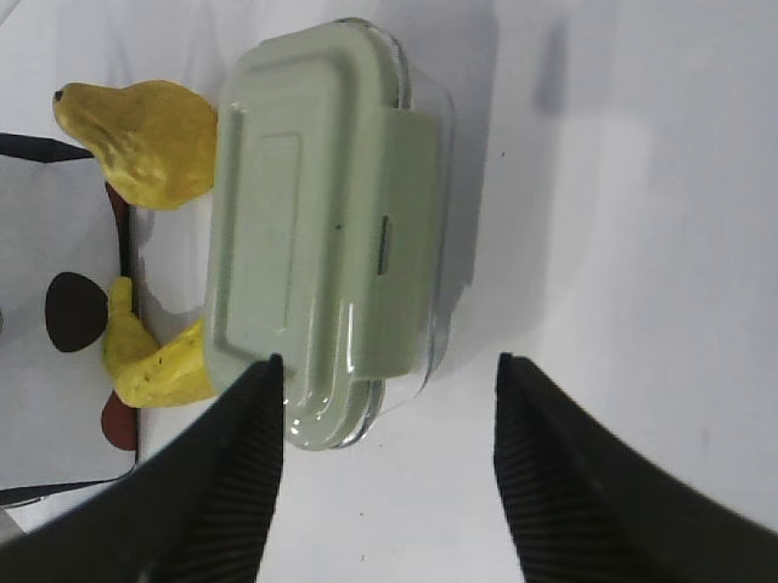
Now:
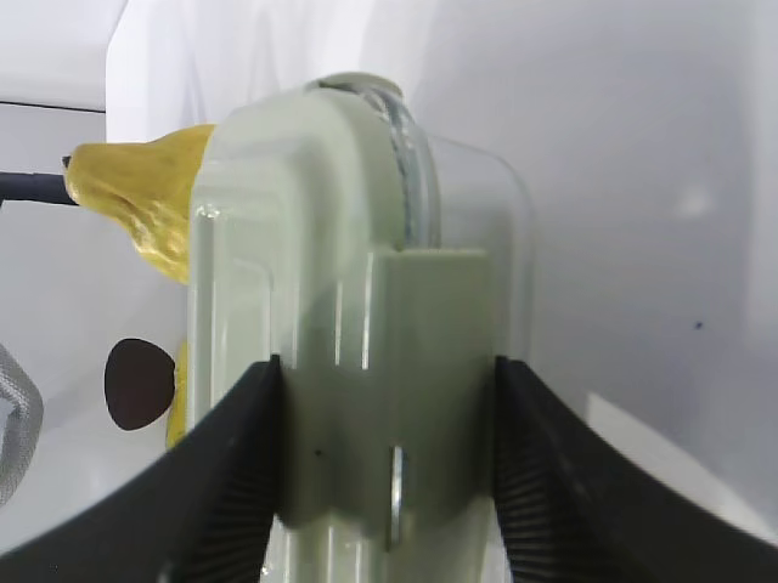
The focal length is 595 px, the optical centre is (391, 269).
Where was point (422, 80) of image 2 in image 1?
hidden
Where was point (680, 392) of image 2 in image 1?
[506, 203]
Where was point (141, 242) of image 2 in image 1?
[113, 166]
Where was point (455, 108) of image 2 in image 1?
hidden
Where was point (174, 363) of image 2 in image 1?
[107, 297]
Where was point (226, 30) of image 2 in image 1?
[162, 16]
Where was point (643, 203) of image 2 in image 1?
[487, 105]
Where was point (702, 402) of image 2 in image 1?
[516, 204]
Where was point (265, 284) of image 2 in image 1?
[279, 133]
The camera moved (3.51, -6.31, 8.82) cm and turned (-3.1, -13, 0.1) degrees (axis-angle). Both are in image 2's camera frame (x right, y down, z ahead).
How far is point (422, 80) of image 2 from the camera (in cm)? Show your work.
In image 1: hidden, so can't triangulate
Depth by eye ≈ 19.7 cm
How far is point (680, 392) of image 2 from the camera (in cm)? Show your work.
In image 1: (506, 203)
Lens distortion: small
With the camera's turn undone = (506, 203) rotated by (3.1, 13, -0.1) degrees = (657, 164)
Disparity in y = 164 − 392 = -228 px
Pixels from centre = 164 − 269 = -105 px
Depth = (focal length × move down − pixels from centre × move ahead) ÷ disparity = (595 × (-6.31) − (-105) × 8.82) ÷ (-228) = (-3754.45 − (-926.1)) ÷ (-228) = -2828.35 ÷ (-228) = 12.4 cm
